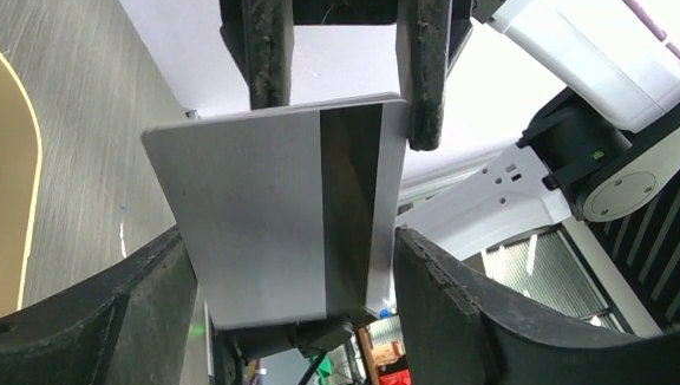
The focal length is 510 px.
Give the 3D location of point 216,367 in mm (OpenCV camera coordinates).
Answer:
(-113, 159, 462)

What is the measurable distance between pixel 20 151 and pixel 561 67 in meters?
0.304

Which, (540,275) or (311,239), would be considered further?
(540,275)

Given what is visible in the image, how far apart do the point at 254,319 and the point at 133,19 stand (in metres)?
0.513

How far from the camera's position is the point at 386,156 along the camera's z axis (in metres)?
0.106

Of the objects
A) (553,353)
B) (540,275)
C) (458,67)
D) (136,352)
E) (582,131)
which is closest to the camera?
(553,353)

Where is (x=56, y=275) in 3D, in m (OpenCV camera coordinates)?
(-0.154, 0.045, 0.267)

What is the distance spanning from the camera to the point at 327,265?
0.127 meters

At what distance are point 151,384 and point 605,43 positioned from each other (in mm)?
320

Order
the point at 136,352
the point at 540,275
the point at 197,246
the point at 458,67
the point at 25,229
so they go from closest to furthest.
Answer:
1. the point at 136,352
2. the point at 197,246
3. the point at 25,229
4. the point at 458,67
5. the point at 540,275

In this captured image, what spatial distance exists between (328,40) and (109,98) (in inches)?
12.70

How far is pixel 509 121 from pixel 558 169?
401mm

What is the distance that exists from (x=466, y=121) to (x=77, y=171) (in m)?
0.599

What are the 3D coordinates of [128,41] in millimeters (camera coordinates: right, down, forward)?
(-215, -152, 494)

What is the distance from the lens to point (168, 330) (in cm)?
11.3

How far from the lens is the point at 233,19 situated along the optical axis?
0.516 feet

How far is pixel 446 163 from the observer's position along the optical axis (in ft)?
2.799

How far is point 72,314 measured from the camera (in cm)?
7.5

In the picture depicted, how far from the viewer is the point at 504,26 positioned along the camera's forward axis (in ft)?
0.938

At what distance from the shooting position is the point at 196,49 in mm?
602

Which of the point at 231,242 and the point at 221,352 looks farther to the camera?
the point at 221,352

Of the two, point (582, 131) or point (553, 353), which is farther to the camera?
point (582, 131)

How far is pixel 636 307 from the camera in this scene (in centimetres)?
406.3
